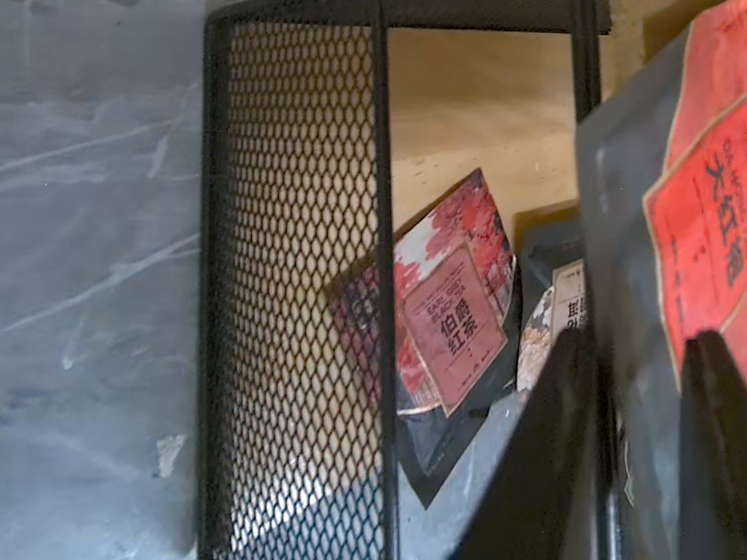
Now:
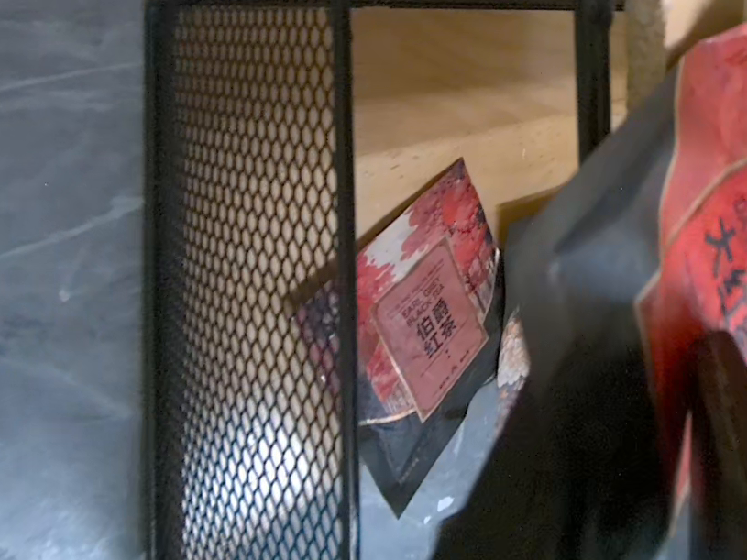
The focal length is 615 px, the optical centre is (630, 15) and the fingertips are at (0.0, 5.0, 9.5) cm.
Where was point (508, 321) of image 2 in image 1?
[526, 326]
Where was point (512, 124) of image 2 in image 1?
[525, 138]
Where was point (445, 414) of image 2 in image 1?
[468, 412]
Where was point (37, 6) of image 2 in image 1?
[31, 88]
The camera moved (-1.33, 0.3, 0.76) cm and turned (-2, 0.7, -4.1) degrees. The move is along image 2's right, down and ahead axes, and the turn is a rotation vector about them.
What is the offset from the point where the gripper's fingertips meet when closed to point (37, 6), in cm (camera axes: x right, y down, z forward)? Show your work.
Match in image 1: (31, 88)
Lens distortion: small
Corrected for the turn = (31, 88) rotated by (2, -0.7, 4.1) degrees = (15, 23)
Parallax in x = 15 - 37 = -22 px
Pixels from centre = 15 - 630 = -615 px
Depth = (focal length * move right - pixels from centre * move ahead) / parallax = (615 * (-1.33) - (-615) * 0.76) / (-22) = (-817.95 - (-467.4)) / (-22) = -350.55 / (-22) = 15.9 cm
Right of the camera = (x - centre x) * depth / focal length = (37 - 630) * 15.9 / 615 = -15.3 cm
Down from the camera = (y - centre y) * depth / focal length = (6 - 15) * 15.9 / 615 = -0.2 cm
From the fingertips = (right, down, depth) - fingertips = (-15.3, -0.2, 15.9) - (0.0, 5.0, 9.5) = (-15.3, -5.2, 6.4) cm
Is that point where the fingertips would close? no
